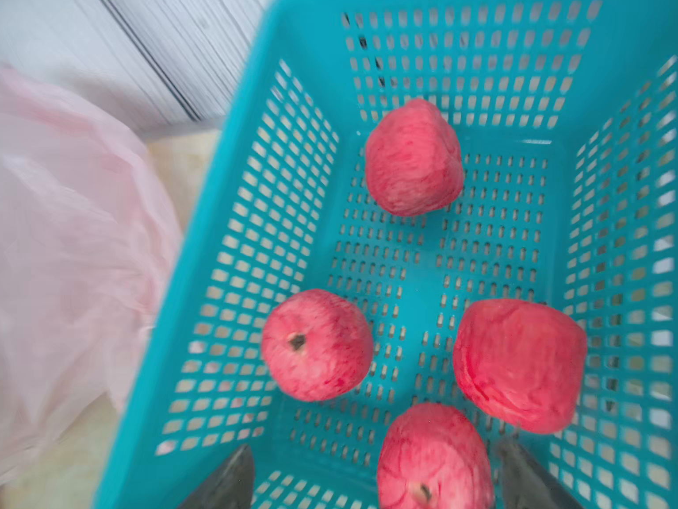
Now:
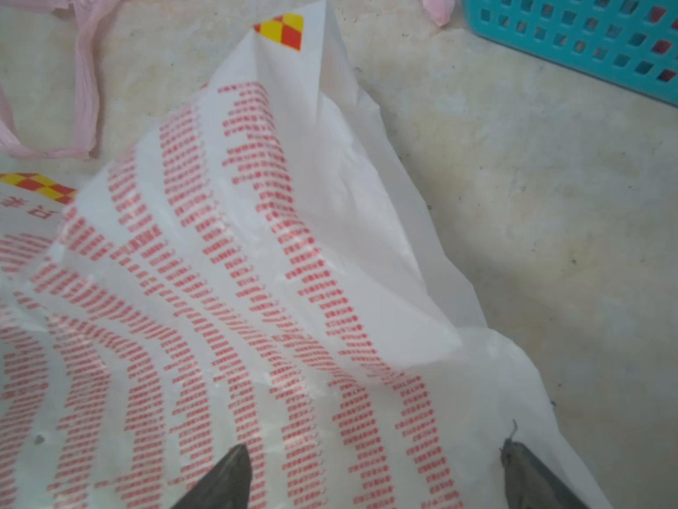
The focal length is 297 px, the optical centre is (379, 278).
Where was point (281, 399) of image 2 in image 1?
out of view
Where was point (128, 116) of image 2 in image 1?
out of view
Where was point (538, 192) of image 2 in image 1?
out of view
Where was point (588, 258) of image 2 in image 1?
out of view
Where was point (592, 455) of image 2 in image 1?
out of view
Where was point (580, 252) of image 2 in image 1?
out of view
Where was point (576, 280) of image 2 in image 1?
out of view
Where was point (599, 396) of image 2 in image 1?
out of view
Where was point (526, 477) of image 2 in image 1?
on the gripper
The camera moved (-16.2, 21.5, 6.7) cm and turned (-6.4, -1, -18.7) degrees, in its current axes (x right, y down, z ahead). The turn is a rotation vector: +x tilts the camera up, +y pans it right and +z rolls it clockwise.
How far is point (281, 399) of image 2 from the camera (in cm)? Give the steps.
In image 1: out of view, so can't triangulate
Depth: about 14.4 cm
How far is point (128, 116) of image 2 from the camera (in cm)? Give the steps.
In image 1: out of view, so can't triangulate
Depth: about 21.4 cm
